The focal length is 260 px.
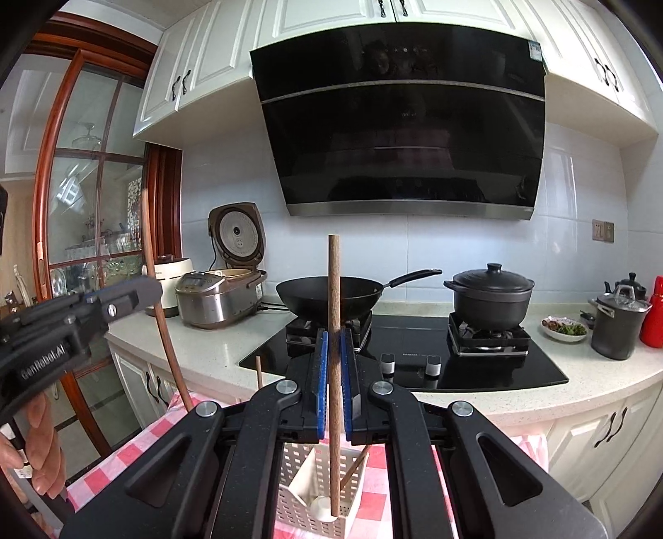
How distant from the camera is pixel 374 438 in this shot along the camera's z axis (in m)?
0.067

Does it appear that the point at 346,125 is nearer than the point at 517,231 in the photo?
Yes

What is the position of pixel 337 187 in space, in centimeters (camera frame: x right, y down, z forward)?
(1.5, -28.9, 82.2)

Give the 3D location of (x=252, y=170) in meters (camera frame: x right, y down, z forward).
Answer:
(-0.361, -0.467, 1.043)

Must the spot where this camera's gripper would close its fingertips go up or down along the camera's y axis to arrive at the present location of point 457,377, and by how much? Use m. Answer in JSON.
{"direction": "down", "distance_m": 0.189}

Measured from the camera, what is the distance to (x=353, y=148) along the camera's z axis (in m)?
0.719

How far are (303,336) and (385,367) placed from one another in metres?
0.260

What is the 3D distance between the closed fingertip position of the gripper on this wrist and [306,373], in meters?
0.043

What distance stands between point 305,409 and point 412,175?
2.593ft

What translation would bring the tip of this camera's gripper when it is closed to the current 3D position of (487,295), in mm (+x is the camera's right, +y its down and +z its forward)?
(360, 14, 391)

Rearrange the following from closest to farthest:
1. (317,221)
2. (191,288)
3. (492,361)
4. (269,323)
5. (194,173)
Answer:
(492,361)
(191,288)
(269,323)
(317,221)
(194,173)

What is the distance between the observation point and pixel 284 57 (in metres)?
0.550

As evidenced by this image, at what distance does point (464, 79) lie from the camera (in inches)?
19.07

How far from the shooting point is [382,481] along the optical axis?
32.3 centimetres

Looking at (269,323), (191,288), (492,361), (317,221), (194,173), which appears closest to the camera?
(492,361)

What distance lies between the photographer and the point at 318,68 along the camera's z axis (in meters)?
0.565

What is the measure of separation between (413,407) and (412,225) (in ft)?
2.970

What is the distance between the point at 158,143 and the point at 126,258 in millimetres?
692

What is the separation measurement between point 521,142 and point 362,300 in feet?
2.258

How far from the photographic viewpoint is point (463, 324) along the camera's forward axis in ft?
2.028

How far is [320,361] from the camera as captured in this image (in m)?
0.094

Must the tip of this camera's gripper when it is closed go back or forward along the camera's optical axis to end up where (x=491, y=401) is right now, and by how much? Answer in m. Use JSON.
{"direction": "forward", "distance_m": 0.249}

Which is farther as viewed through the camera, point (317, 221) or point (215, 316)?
point (317, 221)

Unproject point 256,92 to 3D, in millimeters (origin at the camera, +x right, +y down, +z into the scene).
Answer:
(-268, -638, 704)

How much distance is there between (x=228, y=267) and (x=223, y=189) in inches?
14.86

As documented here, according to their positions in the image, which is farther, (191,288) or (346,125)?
(191,288)

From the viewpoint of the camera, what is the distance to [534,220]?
76.0 centimetres
